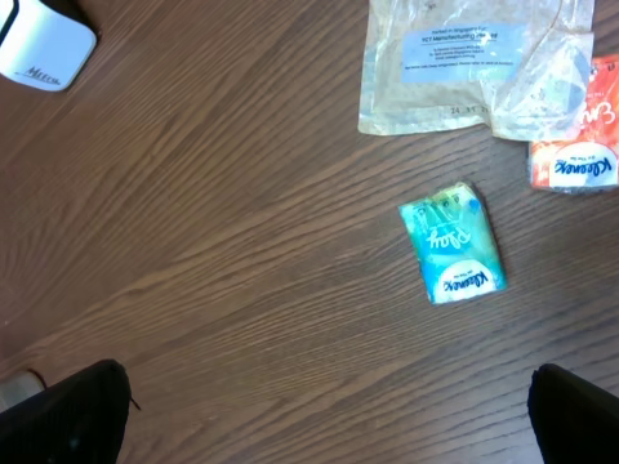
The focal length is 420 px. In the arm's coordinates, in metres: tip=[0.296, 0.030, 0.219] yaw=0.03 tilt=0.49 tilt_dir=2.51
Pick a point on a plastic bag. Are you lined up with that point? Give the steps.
Plastic bag: at (477, 62)
Spot straight below the gripper: (448, 247)
Offset right in the picture ≈ 0.012 m
Offset up in the picture ≈ 0.115 m
Picture right, in the arm's axes = (cos(yaw), sin(yaw)) = (cos(0.03), sin(0.03)) = (1.000, 0.030)
Picture up, in the arm's axes = (-sin(yaw), cos(yaw)) = (-0.030, 1.000)
Move = offset right · picture right + offset up · picture up = 0.012 · (1.000, 0.030) + 0.115 · (-0.030, 1.000) = (0.009, 0.115) m
Target = tip + move = (0.296, 0.030) + (0.009, 0.115) = (0.305, 0.145) m
Distance to move = √(0.009² + 0.115²) = 0.115 m
Lined up (within 0.02 m)? 0.115 ≥ 0.02, so no
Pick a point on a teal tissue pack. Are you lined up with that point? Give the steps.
Teal tissue pack: at (445, 218)
Spot straight below the gripper: (448, 247)
Offset right in the picture ≈ -0.002 m
Offset up in the picture ≈ 0.018 m
Picture right, in the arm's axes = (cos(yaw), sin(yaw)) = (cos(0.03), sin(0.03)) = (1.000, 0.030)
Picture up, in the arm's axes = (-sin(yaw), cos(yaw)) = (-0.030, 1.000)
Move = offset right · picture right + offset up · picture up = -0.002 · (1.000, 0.030) + 0.018 · (-0.030, 1.000) = (-0.003, 0.018) m
Target = tip + move = (0.296, 0.030) + (-0.003, 0.018) = (0.293, 0.048) m
Distance to move = √((-0.003)² + 0.018²) = 0.018 m
Lined up (within 0.02 m)? 0.018 < 0.02, so yes
